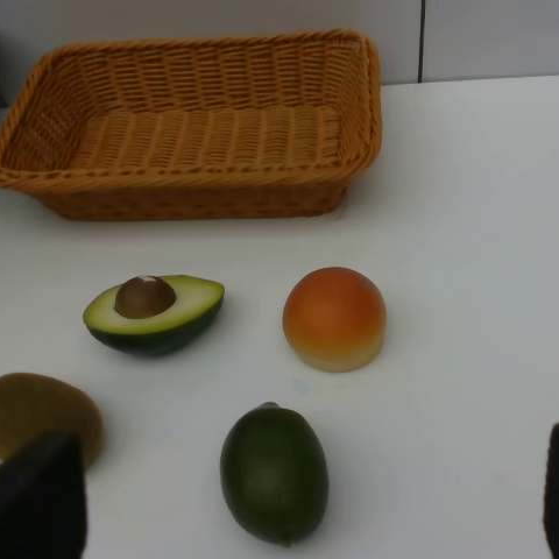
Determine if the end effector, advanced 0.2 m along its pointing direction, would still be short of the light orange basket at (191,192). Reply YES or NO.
YES.

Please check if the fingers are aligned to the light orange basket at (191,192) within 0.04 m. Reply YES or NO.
NO.

